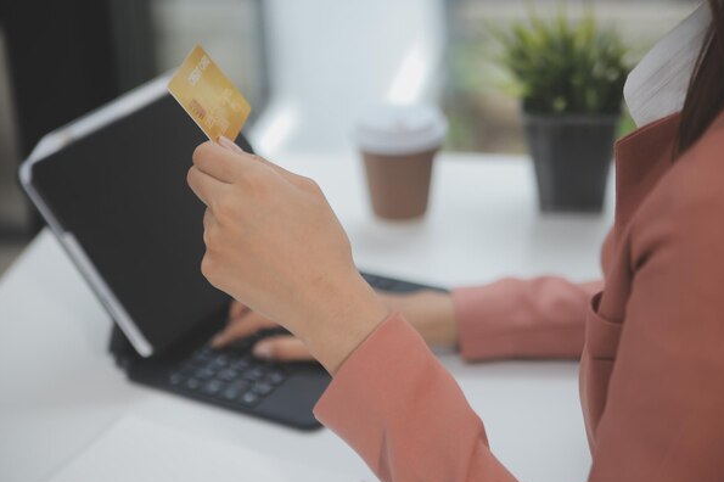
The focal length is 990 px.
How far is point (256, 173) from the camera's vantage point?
659 millimetres

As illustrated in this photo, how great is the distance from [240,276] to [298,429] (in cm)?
24

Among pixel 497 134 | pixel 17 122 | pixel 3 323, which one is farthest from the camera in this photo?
pixel 497 134

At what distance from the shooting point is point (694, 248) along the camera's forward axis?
52 centimetres

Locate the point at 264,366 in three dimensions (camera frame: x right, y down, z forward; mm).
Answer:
(-92, 118, 934)

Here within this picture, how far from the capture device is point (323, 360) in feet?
2.12

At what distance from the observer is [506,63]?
125cm

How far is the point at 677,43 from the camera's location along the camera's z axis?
0.67m

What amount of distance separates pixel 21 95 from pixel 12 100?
53 mm

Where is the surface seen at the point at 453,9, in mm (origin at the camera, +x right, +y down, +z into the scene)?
(263, -669, 2870)

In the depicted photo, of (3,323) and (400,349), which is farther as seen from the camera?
(3,323)

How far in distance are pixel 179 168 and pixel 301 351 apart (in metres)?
0.22

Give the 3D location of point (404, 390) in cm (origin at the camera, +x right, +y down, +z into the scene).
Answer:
(3, 10, 63)

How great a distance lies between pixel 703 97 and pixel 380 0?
7.27 ft

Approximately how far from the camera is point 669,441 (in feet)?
1.78

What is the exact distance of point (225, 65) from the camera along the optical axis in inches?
91.1

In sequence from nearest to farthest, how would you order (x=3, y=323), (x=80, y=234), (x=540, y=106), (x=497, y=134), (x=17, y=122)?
(x=80, y=234) < (x=3, y=323) < (x=540, y=106) < (x=17, y=122) < (x=497, y=134)

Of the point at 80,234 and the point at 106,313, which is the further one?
the point at 106,313

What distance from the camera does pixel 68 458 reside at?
0.83 metres

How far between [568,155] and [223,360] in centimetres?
55

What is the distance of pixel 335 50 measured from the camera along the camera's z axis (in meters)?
2.70

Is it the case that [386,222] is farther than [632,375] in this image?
Yes

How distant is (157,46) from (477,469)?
5.99ft
